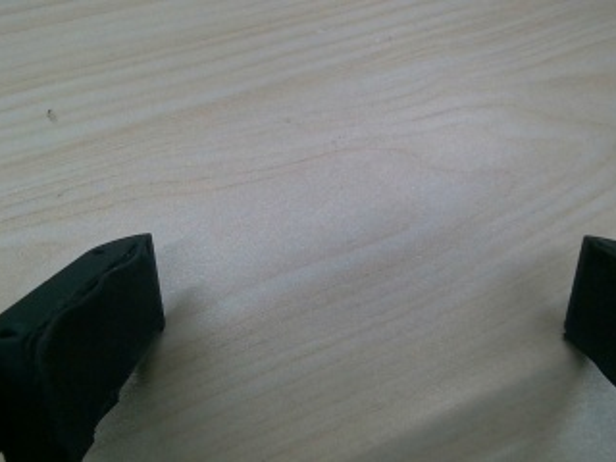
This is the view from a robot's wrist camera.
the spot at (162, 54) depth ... 13.8 cm.
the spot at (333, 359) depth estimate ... 9.2 cm.
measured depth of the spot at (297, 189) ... 11.2 cm.
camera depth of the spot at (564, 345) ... 9.1 cm.
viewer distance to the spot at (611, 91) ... 12.3 cm.
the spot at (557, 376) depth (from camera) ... 8.8 cm.
